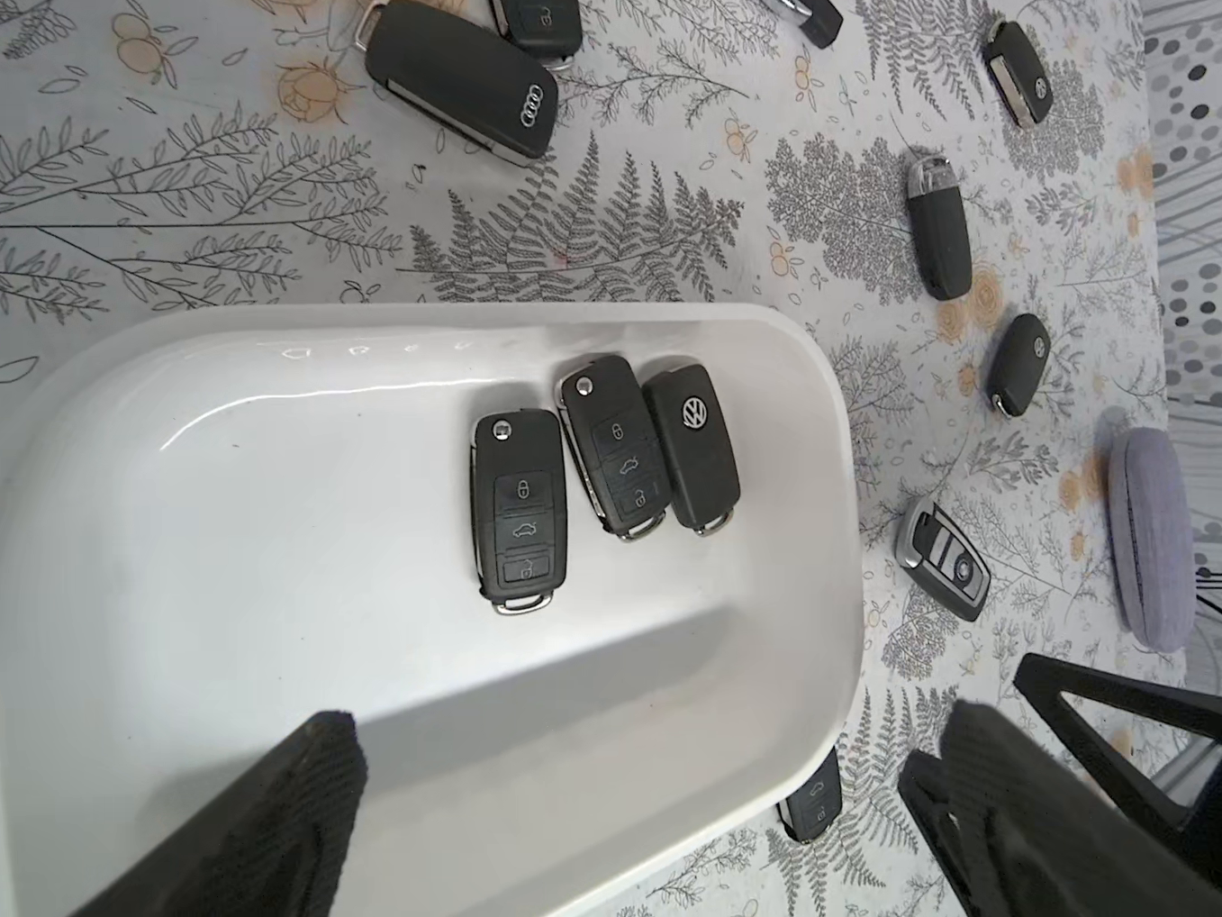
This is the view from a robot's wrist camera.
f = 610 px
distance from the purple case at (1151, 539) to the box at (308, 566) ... 21.9in
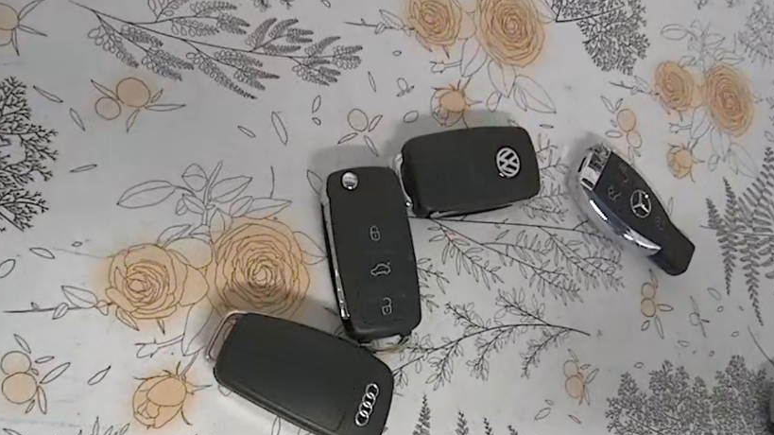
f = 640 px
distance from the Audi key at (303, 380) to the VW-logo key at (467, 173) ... 4.3in
